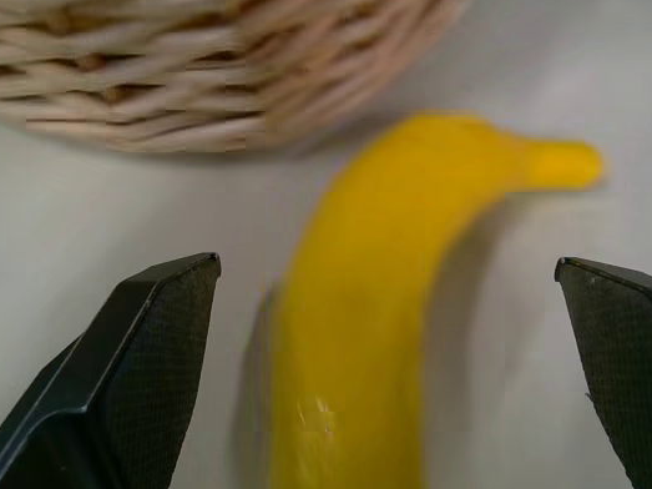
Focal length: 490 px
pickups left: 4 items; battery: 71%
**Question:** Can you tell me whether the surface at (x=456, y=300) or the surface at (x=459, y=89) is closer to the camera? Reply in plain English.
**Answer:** The closer one is the surface at (x=456, y=300).

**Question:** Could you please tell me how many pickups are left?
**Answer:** 4 items

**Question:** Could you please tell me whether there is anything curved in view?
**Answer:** Yes, there is.

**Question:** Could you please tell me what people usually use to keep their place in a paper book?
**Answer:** A bookmark

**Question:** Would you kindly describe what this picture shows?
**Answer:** A yellow banana lies between two black gripper jaws, with part of a woven wicker basket behind it.

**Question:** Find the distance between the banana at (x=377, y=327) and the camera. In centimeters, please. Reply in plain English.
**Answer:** Looks like 9.4 cm.

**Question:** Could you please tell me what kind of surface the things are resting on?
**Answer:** A plain, pale grey-white surface

